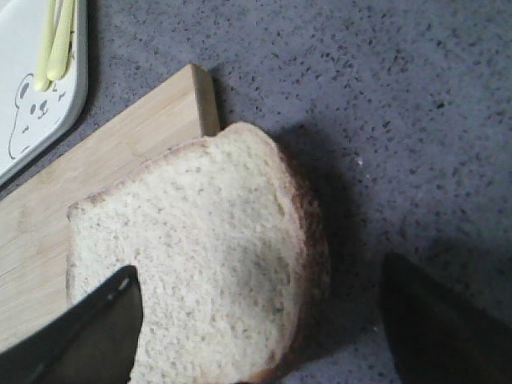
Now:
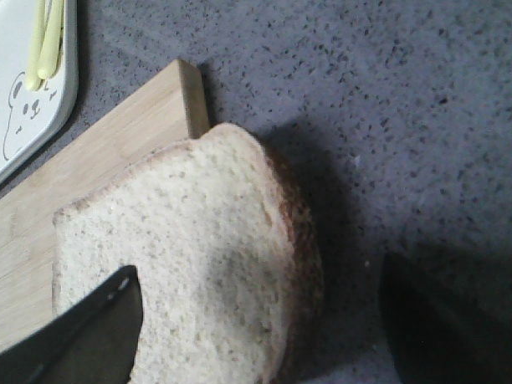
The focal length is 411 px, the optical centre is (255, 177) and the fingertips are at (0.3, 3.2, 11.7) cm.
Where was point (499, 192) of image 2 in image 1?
[490, 187]
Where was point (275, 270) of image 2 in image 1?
[287, 255]
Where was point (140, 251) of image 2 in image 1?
[157, 241]
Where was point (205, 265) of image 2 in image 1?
[220, 252]
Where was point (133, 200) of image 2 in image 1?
[149, 193]
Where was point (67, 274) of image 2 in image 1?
[81, 265]
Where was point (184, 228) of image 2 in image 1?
[200, 219]
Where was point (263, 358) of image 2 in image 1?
[275, 334]
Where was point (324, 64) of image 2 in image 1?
[330, 71]
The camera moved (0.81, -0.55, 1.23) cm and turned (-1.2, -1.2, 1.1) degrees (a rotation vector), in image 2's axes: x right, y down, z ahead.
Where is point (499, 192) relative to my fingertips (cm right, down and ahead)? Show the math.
Match in image 1: (490, 187)
Lens distortion: small
Corrected for the turn = (490, 187) rotated by (1.2, 1.2, -1.1) degrees = (502, 174)
Parallax in y = 174 - 192 = -18 px
Pixels from centre = 174 - 177 = -3 px
Depth = (focal length * move down - pixels from centre * move ahead) / parallax = (411 * (-0.55) - (-3) * 1.23) / (-18) = (-226.05 - (-3.69)) / (-18) = -222.36 / (-18) = 12.4 cm
Right of the camera = (x - centre x) * depth / focal length = (499 - 255) * 12.4 / 411 = 7.4 cm
Down from the camera = (y - centre y) * depth / focal length = (192 - 177) * 12.4 / 411 = 0.5 cm
Offset = (right, down, depth) - fingertips = (7.4, 0.5, 12.4) - (0.3, 3.2, 11.7) = (7.1, -2.7, 0.7) cm
Between the fingers? no
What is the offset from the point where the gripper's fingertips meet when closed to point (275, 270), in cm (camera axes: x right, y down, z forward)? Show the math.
Match in image 1: (287, 255)
Lens distortion: small
Corrected for the turn = (287, 255) rotated by (1.2, 1.2, -1.1) degrees = (297, 246)
Parallax in y = 246 - 270 = -24 px
Pixels from centre = 246 - 177 = 69 px
Depth = (focal length * move down - pixels from centre * move ahead) / parallax = (411 * (-0.55) - 69 * 1.23) / (-24) = (-226.05 - 84.87) / (-24) = -310.92 / (-24) = 13.0 cm
Right of the camera = (x - centre x) * depth / focal length = (275 - 255) * 13.0 / 411 = 0.6 cm
Down from the camera = (y - centre y) * depth / focal length = (270 - 177) * 13.0 / 411 = 2.9 cm
Offset = (right, down, depth) - fingertips = (0.6, 2.9, 13.0) - (0.3, 3.2, 11.7) = (0.3, -0.3, 1.3) cm
Between the fingers? maybe
